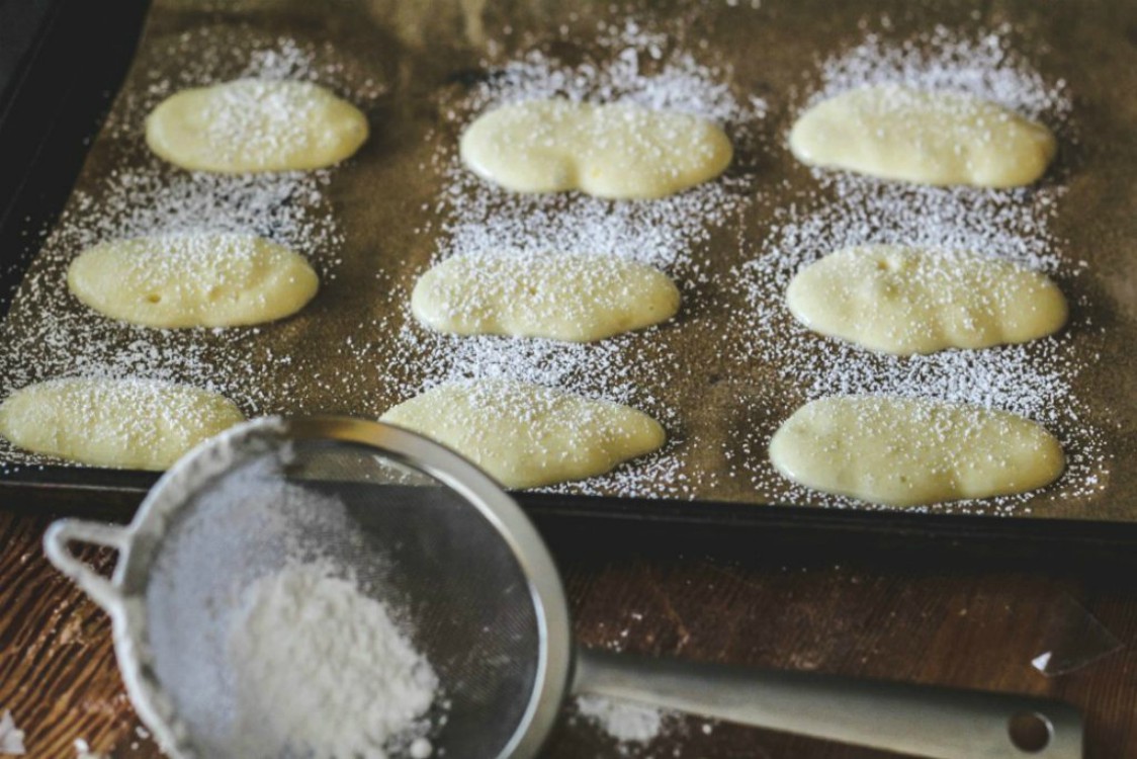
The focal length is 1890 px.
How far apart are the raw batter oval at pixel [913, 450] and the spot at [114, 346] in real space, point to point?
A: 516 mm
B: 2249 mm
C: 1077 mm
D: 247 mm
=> D
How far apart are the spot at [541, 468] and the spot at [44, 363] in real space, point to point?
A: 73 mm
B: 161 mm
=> B
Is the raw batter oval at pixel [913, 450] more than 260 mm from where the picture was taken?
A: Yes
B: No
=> A
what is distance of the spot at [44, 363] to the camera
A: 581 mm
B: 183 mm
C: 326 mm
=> A
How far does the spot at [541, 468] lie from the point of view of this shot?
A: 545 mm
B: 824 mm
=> A
